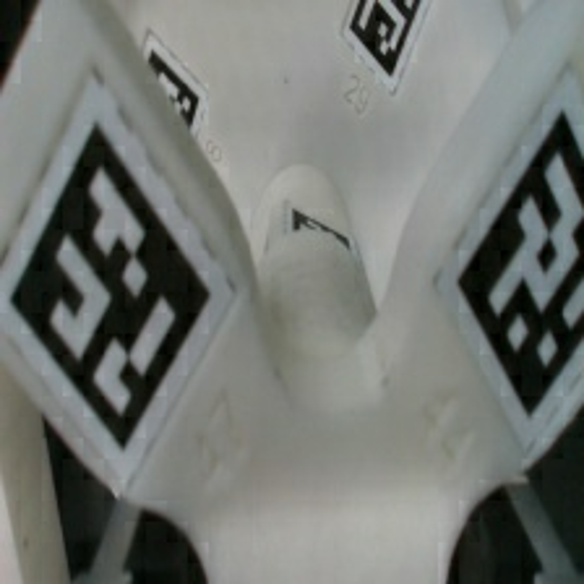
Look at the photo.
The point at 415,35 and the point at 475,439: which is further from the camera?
the point at 415,35
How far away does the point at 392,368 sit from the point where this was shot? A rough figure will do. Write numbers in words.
sixty-five millimetres
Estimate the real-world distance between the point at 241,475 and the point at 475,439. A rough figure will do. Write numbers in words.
thirty-nine millimetres
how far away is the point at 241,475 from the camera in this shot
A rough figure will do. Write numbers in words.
sixty-eight millimetres
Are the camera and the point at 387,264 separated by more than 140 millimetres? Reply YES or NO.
YES
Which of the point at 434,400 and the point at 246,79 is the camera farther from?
the point at 246,79
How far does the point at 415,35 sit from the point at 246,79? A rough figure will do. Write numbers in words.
sixty-six millimetres
